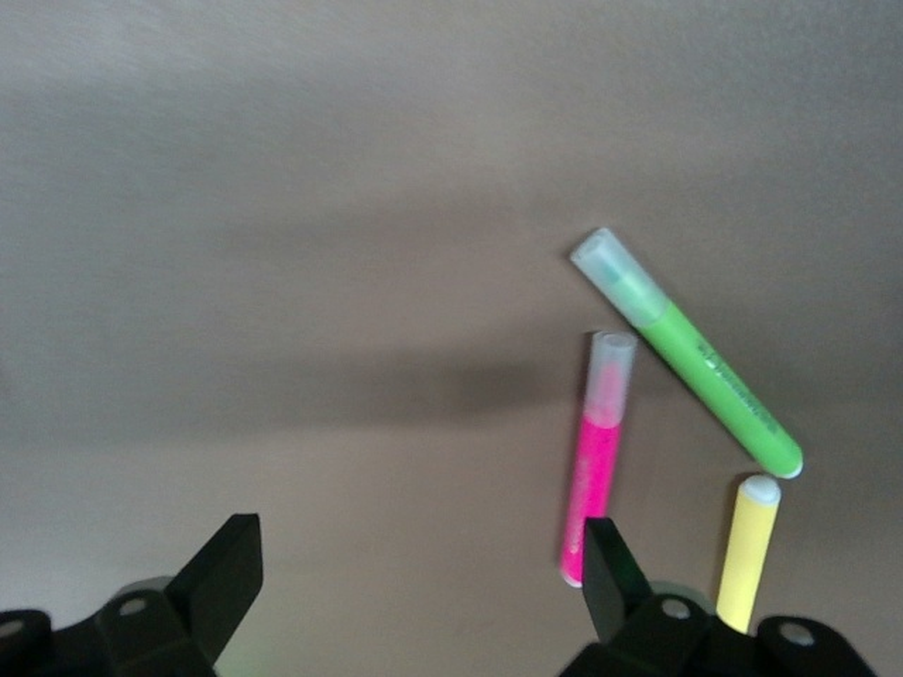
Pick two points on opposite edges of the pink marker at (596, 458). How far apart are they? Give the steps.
Actual size ~ 1.6 cm
Edge pixels: (575, 456), (614, 461)
Size in the image = sqrt((614 - 575)**2 + (461 - 456)**2) = 39 px
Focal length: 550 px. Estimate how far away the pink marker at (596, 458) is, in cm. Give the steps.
Depth = focal length * actual size / size in the image = 550 * 1.6 / 39 = 22.6 cm
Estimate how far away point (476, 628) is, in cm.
30.7
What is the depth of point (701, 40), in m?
0.159
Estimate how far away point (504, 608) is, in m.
0.296
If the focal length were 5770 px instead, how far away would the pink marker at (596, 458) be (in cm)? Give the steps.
Depth = focal length * actual size / size in the image = 5770 * 1.6 / 39 = 236.7 cm
